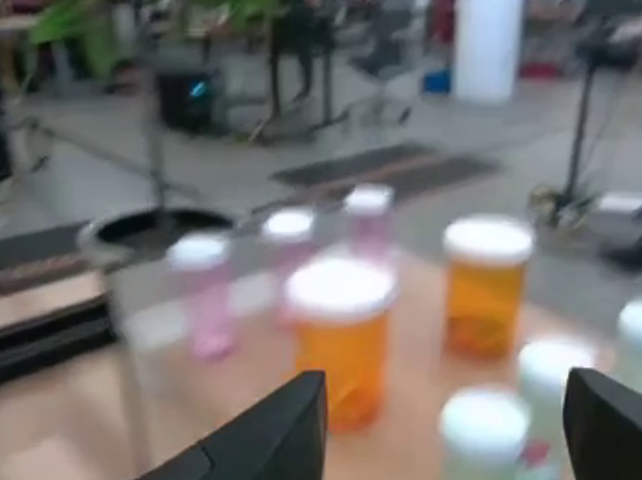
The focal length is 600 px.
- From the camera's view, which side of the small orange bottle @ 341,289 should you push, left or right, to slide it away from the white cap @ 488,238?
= right
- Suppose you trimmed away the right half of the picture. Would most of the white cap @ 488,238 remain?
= no
